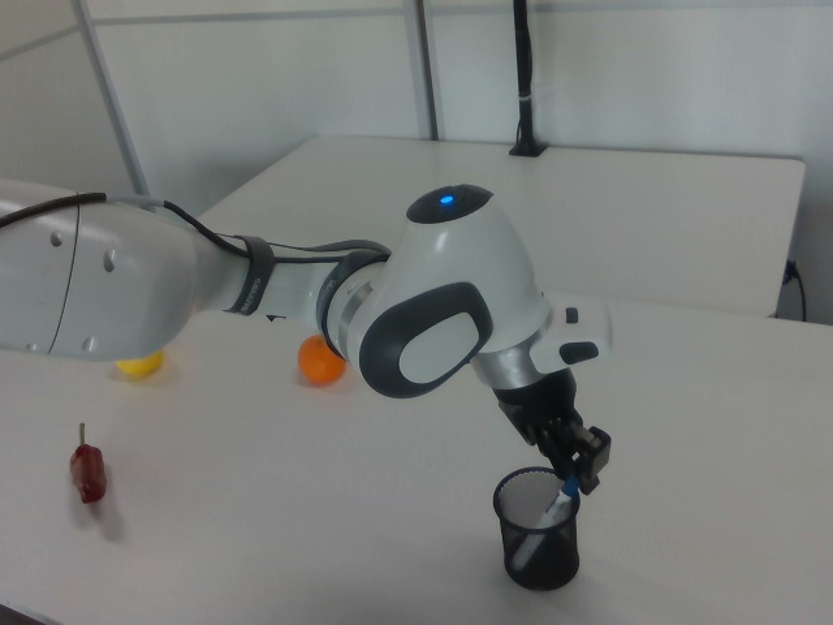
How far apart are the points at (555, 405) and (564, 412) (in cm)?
1.4
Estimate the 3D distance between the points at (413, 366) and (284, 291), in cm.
14.1
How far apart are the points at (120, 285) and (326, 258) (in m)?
0.23
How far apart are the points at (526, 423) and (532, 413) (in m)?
0.02
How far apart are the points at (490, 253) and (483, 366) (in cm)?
11.7
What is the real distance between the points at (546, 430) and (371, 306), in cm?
23.9
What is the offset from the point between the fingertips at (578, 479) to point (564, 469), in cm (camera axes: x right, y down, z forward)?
-1.3, -0.9, 1.0
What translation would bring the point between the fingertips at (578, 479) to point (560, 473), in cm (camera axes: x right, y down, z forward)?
-1.8, -0.5, 0.8
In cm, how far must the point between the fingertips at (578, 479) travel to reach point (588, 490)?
2.6
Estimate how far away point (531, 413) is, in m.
0.72
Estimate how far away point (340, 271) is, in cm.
67.2
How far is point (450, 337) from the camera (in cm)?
61.0
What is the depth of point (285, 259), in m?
0.67
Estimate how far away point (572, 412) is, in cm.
72.9
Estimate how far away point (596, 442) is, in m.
0.72
